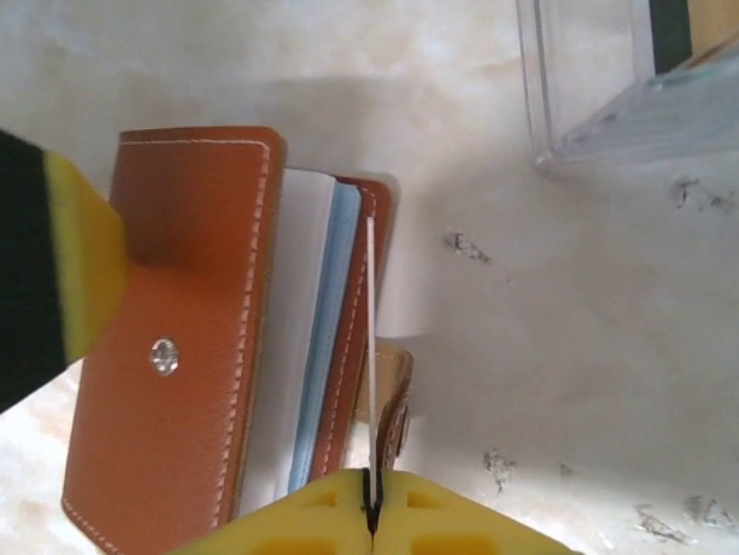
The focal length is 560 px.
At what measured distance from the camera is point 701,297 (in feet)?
0.408

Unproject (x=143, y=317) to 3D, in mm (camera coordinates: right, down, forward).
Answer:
(-52, 9, 129)

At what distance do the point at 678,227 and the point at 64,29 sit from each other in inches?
7.52

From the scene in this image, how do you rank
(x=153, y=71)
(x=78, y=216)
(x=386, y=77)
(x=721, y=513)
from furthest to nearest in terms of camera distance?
(x=153, y=71)
(x=386, y=77)
(x=721, y=513)
(x=78, y=216)

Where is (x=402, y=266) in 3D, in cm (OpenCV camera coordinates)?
(0.8, -0.3, 14.5)

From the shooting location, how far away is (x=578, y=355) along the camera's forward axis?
0.132 m

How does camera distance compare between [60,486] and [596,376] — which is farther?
[60,486]

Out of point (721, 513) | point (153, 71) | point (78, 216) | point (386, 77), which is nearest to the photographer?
point (78, 216)

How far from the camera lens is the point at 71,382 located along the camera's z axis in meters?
0.177

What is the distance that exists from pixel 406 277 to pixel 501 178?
34mm

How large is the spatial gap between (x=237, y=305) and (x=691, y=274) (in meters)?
0.100

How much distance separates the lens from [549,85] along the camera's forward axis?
0.444ft

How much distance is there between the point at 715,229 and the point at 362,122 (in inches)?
3.50

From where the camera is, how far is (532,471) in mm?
134

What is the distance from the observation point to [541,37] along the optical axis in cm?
13.6

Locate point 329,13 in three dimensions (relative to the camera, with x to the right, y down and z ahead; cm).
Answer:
(-1.1, -7.2, 15.3)

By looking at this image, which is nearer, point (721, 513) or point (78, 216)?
point (78, 216)

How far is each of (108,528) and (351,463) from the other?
2.45 inches

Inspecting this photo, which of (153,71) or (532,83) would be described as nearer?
(532,83)

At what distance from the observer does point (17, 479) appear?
184 millimetres

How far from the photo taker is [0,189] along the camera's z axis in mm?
83

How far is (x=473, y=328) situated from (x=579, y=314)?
25 mm

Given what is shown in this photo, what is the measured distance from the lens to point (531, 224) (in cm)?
13.6
